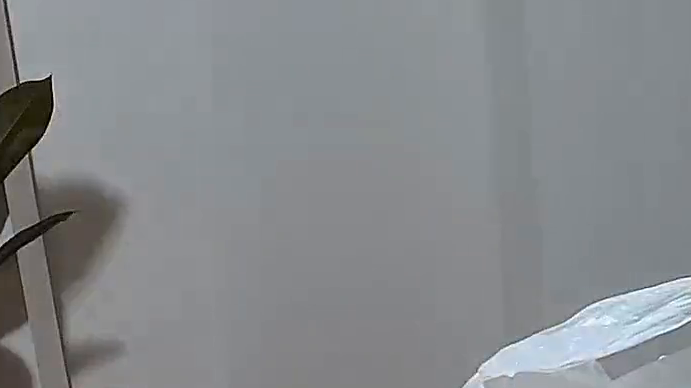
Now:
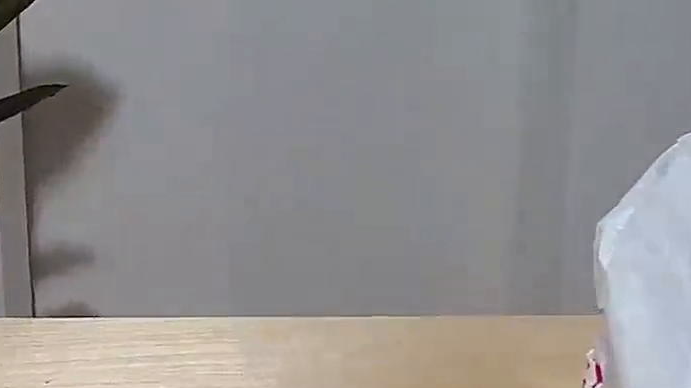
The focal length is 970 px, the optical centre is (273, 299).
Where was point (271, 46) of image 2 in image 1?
[258, 142]
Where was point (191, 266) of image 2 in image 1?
[210, 346]
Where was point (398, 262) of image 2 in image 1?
[399, 321]
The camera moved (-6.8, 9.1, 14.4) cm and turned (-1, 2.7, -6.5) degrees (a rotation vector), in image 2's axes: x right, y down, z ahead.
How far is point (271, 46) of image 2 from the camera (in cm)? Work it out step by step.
Same point in image 1: (258, 142)
Lens distortion: small
Without the rotation = (258, 142) rotated by (1, -2.7, 6.5) degrees = (231, 121)
Shift in y = 121 - 46 = 75 px
Pixels from centre = 121 - 299 = -178 px
Depth = (focal length · move down - pixels from centre · move ahead) / shift = (970 · 9.1 - (-178) · 14.4) / 75 = (8827 - (-2563.2)) / 75 = 11390.2 / 75 = 151.9 cm
